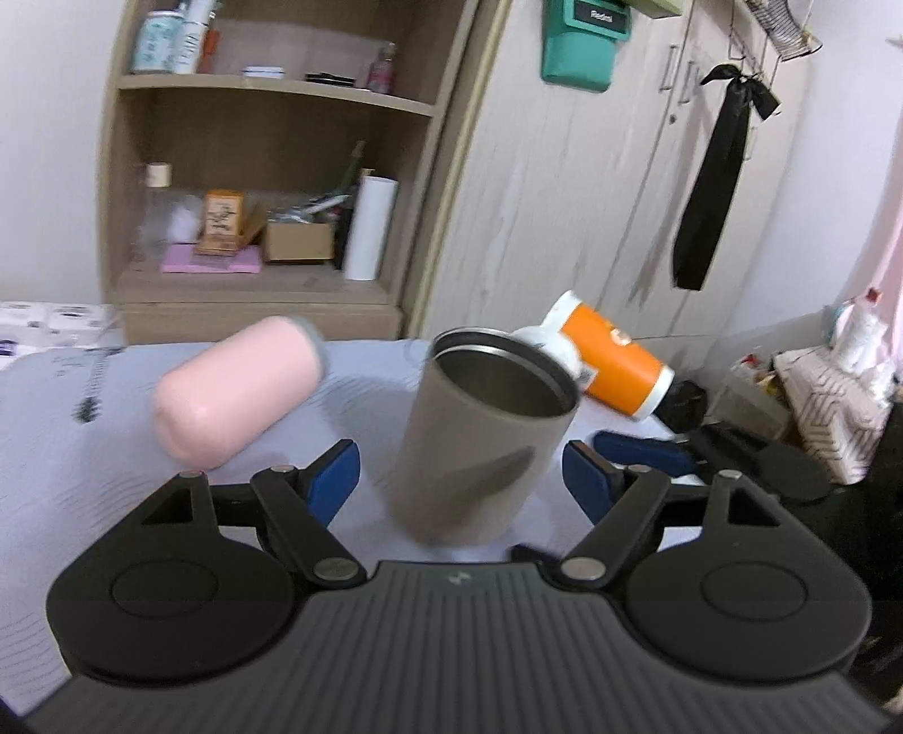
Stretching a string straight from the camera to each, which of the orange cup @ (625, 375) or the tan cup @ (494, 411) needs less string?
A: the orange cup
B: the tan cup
B: the tan cup
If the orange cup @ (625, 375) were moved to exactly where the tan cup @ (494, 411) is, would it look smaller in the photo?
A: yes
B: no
B: no
